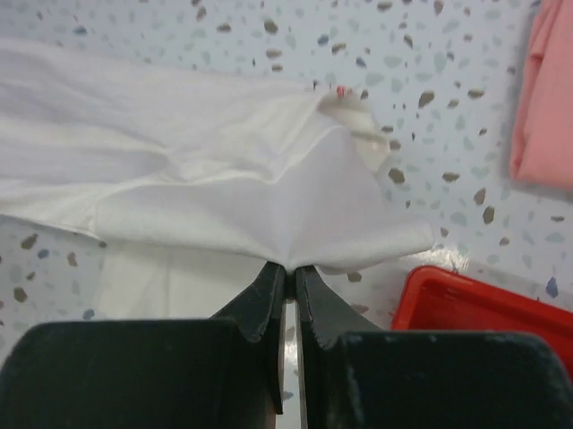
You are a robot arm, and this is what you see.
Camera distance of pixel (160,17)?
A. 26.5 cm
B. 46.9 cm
B
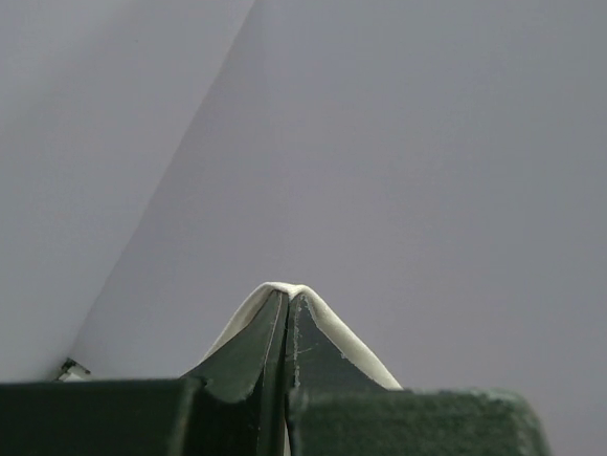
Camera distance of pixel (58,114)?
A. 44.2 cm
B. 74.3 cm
A
